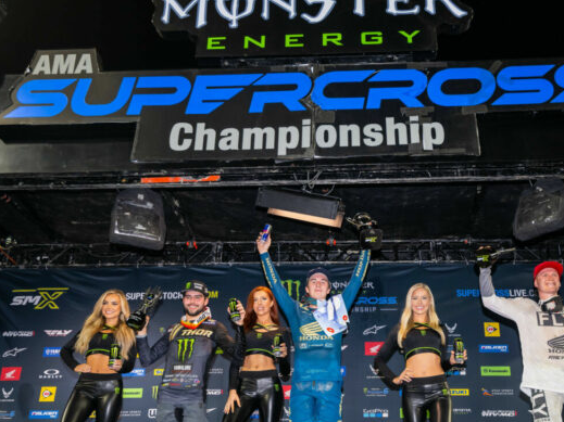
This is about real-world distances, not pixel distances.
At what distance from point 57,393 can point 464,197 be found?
5.21 meters

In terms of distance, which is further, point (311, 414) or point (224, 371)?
point (224, 371)

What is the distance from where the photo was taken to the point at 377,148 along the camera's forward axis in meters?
4.49

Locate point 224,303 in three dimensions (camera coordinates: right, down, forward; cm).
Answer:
(-70, 117, 655)

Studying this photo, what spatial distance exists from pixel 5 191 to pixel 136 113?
1.63 metres

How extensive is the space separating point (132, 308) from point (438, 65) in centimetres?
462

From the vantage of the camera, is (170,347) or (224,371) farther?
(224,371)

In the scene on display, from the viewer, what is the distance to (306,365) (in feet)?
13.8

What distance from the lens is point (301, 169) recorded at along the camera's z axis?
473cm

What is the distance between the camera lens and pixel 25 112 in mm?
5127

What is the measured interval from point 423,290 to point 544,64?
2.33m

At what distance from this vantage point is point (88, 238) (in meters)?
6.97

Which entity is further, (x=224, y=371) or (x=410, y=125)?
(x=224, y=371)

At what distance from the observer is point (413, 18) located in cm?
528

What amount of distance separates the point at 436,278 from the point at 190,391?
3421 mm

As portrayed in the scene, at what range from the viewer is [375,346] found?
6032mm

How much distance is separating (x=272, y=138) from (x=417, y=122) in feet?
4.19

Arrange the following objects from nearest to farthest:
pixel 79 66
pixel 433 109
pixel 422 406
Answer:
1. pixel 422 406
2. pixel 433 109
3. pixel 79 66

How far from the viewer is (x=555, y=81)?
4524 mm

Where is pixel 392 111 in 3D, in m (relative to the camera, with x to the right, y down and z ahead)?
(1.00, -0.87, 4.66)

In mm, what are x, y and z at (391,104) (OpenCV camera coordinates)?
(994, -937, 4695)

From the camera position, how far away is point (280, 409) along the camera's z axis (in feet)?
13.9

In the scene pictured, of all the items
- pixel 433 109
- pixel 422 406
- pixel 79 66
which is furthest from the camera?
pixel 79 66
